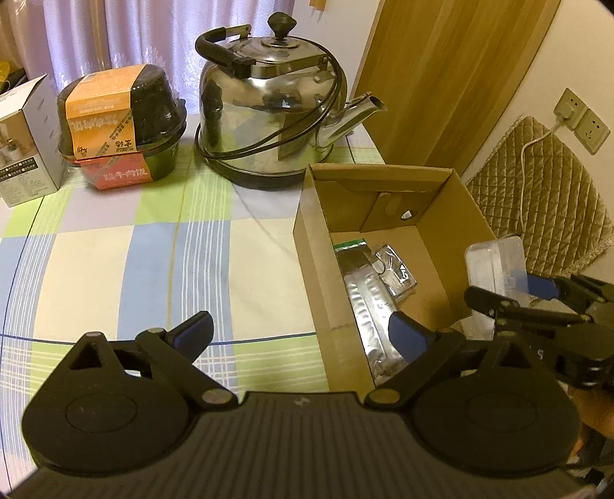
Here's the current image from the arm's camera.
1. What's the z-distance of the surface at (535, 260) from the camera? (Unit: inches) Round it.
21 in
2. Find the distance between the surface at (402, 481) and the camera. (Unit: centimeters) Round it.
3 cm
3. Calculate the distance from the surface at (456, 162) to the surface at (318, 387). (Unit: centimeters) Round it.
83 cm
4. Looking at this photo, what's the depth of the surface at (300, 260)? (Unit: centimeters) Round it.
37 cm
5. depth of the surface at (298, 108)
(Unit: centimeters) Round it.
34 cm
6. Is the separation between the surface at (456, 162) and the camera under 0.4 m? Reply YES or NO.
NO
